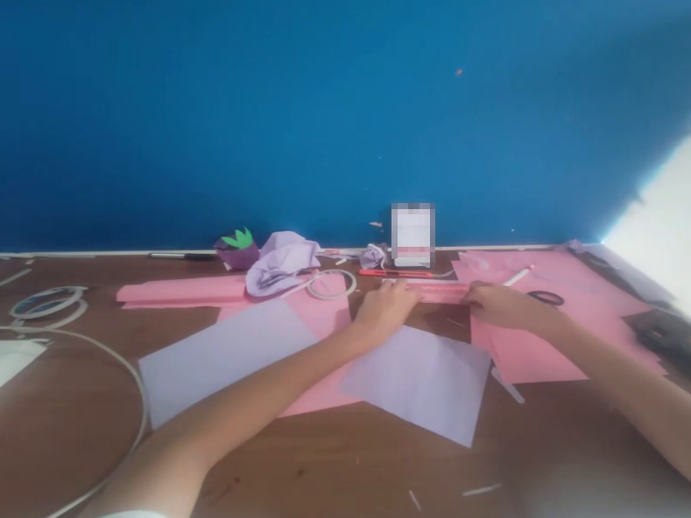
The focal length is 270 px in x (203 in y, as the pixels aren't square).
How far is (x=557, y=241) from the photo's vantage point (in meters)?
0.532

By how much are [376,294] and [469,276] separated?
0.705 ft

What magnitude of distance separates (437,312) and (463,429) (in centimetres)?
20.0

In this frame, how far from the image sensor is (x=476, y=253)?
56.9cm

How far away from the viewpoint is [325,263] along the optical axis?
607 millimetres

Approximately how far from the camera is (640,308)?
38.5 centimetres

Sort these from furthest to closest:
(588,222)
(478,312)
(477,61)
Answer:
(588,222), (477,61), (478,312)

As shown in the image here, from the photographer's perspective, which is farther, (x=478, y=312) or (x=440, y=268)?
(x=440, y=268)

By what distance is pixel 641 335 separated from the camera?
0.345 metres

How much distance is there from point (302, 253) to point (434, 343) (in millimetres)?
318

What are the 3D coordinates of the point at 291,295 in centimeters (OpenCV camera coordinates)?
(-9.4, 8.9, 52.9)

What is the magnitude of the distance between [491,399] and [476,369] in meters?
0.045

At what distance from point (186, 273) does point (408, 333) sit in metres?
0.502

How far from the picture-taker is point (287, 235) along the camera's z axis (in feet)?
1.939

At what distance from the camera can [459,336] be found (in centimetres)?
40.1

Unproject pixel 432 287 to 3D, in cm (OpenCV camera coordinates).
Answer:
(15.8, 6.8, 48.2)

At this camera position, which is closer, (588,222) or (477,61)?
(477,61)

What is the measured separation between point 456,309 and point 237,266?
45.1 centimetres

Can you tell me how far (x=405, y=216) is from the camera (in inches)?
20.36

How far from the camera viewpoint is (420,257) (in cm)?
51.2

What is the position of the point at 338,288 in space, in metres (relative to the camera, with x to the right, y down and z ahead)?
(-0.011, 0.073, 0.531)

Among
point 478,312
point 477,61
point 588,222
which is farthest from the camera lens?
point 588,222
